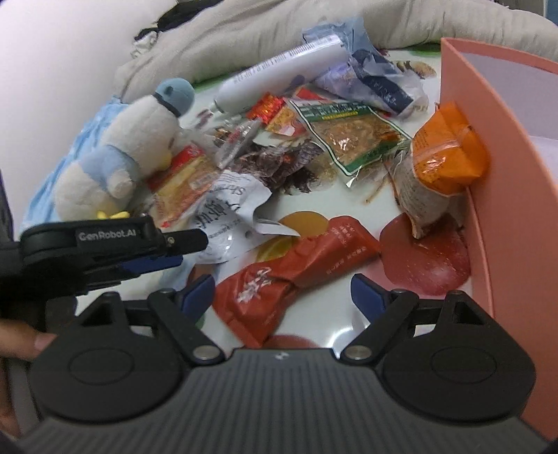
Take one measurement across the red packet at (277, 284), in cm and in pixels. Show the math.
True size: about 13.1 cm
Edge pixels: (227, 325), (358, 221)
Size in the image = sqrt((358 - 227)^2 + (325 - 221)^2) = 167 px
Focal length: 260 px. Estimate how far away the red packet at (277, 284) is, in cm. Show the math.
Distance = focal length * true size / size in the image = 260 * 13.1 / 167 = 20.4 cm
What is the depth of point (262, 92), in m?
0.36
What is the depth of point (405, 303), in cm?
8.0
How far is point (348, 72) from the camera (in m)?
0.31
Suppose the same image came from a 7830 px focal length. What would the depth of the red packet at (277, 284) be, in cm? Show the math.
Distance = focal length * true size / size in the image = 7830 * 13.1 / 167 = 614.2 cm
